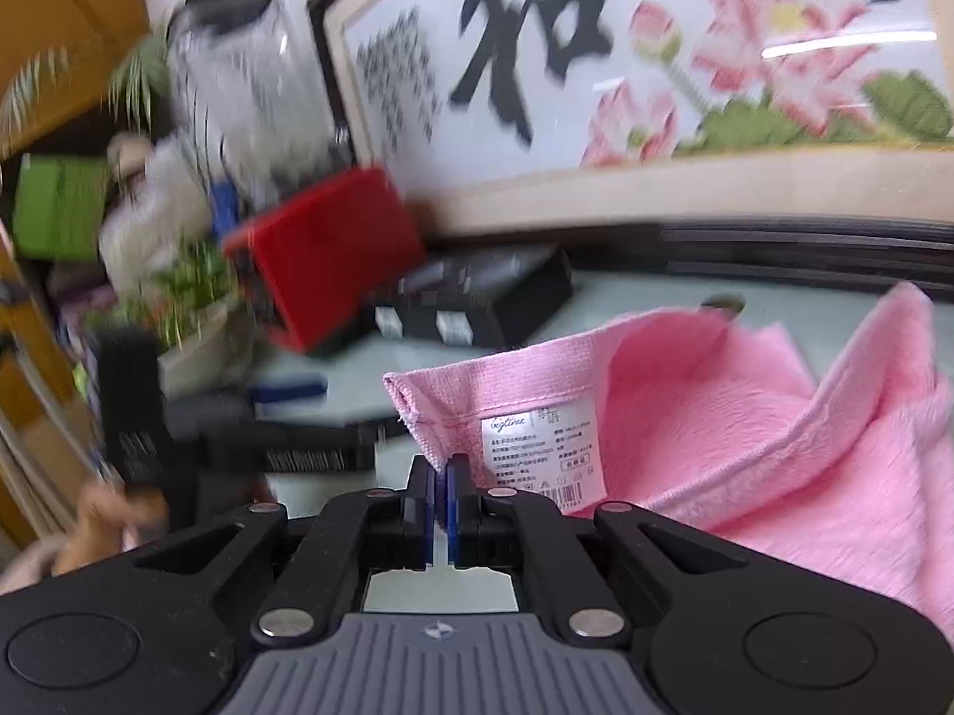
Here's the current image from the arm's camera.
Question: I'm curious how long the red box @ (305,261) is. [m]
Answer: About 0.214 m

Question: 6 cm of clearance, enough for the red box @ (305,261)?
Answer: No

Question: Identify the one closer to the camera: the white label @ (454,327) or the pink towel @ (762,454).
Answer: The pink towel

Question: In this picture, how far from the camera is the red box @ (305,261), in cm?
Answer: About 52.9 cm

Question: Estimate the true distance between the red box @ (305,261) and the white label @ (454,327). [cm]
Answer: About 19.0 cm

